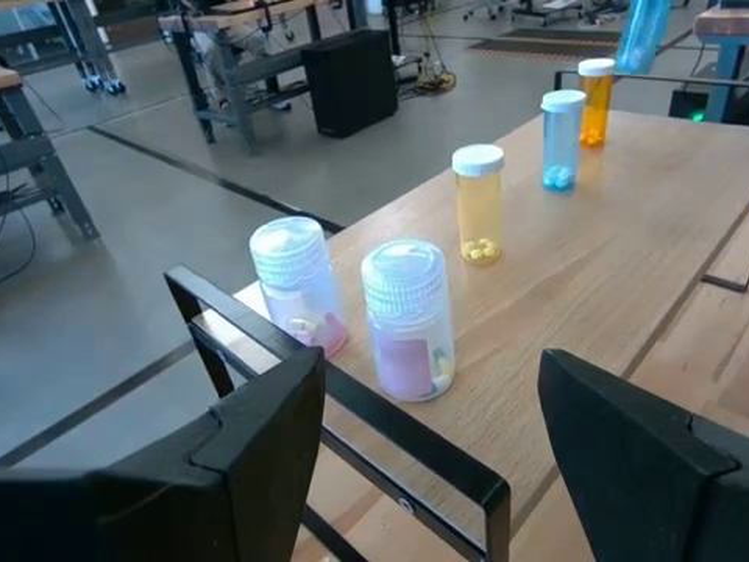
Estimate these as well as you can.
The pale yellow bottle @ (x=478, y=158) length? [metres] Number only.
0.06
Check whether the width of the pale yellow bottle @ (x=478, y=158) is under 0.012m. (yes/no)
No
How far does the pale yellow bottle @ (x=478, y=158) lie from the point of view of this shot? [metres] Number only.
0.26
